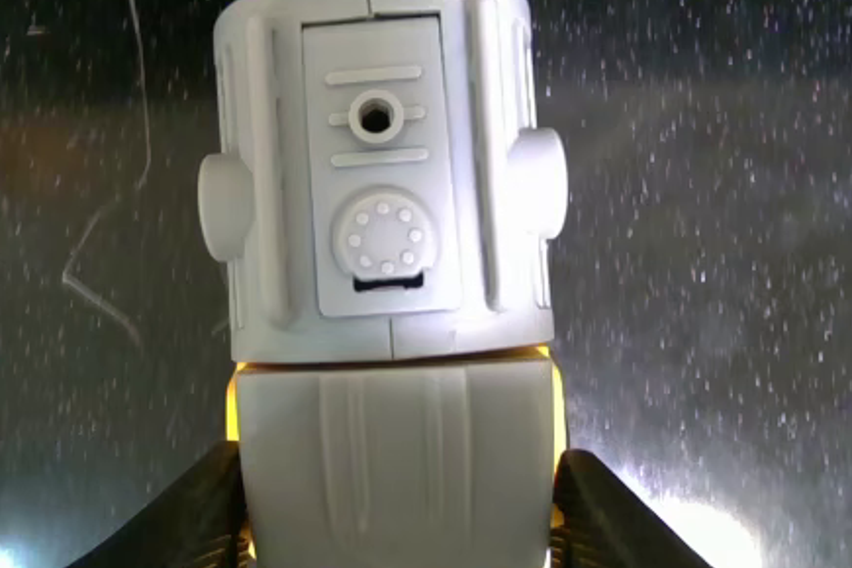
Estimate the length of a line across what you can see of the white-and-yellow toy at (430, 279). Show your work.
True size ≈ 4.1 cm
Endpoints: (230, 279), (547, 279)
Size in the image = 547 − 230 = 317 px
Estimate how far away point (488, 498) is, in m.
0.08
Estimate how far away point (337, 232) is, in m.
0.08
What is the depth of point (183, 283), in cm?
14.8
